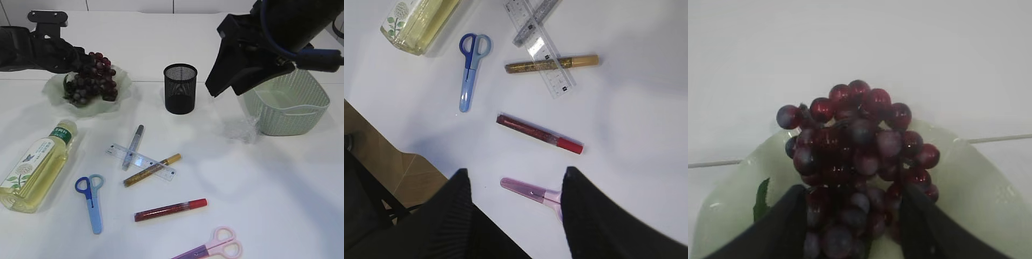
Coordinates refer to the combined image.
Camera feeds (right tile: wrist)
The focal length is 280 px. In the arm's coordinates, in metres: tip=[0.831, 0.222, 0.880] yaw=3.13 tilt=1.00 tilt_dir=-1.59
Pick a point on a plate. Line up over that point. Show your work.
Plate: pixel (987, 196)
Spot straight below the gripper: (850, 243)
Offset right in the picture ≈ 0.099 m
Offset up in the picture ≈ 0.037 m
Picture right, in the arm's axes = (cos(yaw), sin(yaw)) = (cos(3.13), sin(3.13)) = (-1.000, 0.012)
Picture up, in the arm's axes = (-sin(yaw), cos(yaw)) = (-0.012, -1.000)
Move = offset right × picture right + offset up × picture up = 0.099 × (-1.000, 0.012) + 0.037 × (-0.012, -1.000) = (-0.099, -0.036) m
Goal = tip + move = (0.831, 0.222) + (-0.099, -0.036) = (0.732, 0.186) m
Length of the move = √((-0.099)² + (-0.036)²) = 0.105 m
Lined up already (within 0.02 m)? 0.105 ≥ 0.02, so no
